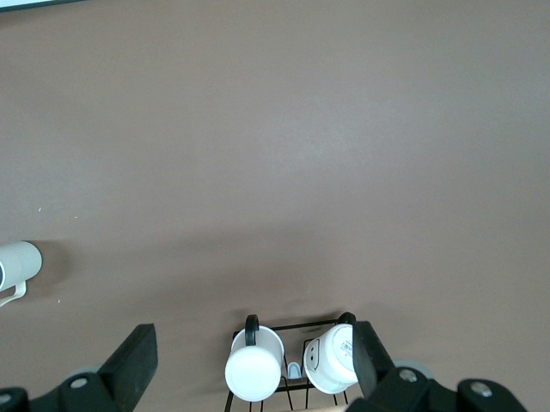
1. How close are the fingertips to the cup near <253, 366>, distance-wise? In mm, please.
385 millimetres
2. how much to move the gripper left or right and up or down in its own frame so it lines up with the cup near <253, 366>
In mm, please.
23 millimetres to the left, 220 millimetres down
